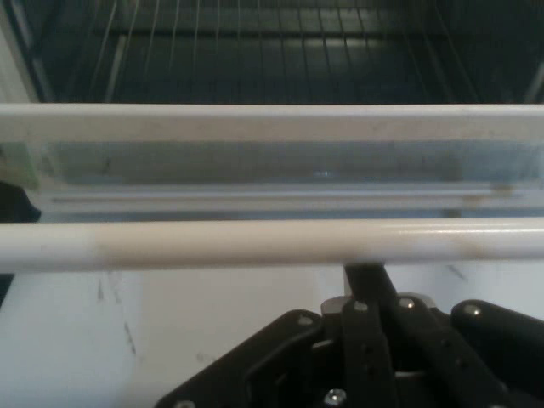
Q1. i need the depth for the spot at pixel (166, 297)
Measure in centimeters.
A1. About 40.5 cm.

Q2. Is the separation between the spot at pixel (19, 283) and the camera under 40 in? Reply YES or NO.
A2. YES

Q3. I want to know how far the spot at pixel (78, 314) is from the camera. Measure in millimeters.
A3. Roughly 392 mm from the viewpoint.

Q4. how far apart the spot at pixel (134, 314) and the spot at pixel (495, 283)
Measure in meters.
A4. About 0.289 m, straight-line.

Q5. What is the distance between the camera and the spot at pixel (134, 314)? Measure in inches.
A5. Its depth is about 15.5 in.

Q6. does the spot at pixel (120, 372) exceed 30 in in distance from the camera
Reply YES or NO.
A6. NO

